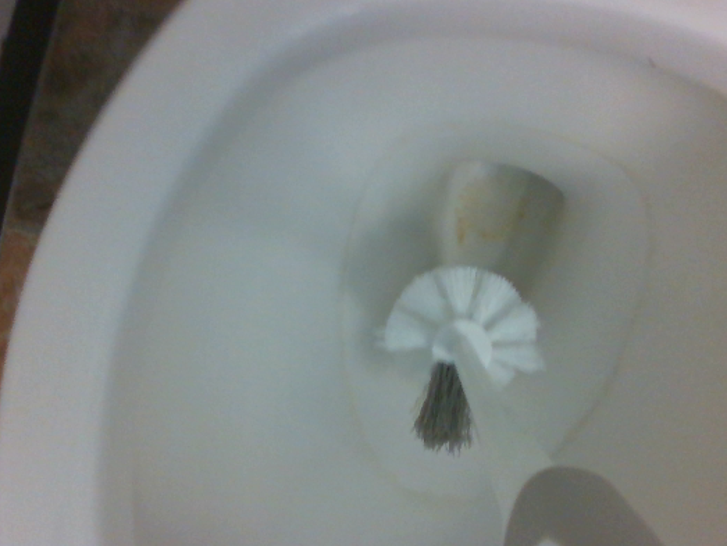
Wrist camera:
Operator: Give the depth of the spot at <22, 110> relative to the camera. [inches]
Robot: 20.5 inches.
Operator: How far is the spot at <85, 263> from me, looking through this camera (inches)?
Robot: 10.7 inches.
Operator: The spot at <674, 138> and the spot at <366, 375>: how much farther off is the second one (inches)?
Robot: 3.7 inches.
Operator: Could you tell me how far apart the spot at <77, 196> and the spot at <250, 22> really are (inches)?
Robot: 3.1 inches.
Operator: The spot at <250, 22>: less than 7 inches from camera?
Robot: No.
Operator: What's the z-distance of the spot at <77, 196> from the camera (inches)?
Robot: 10.6 inches.
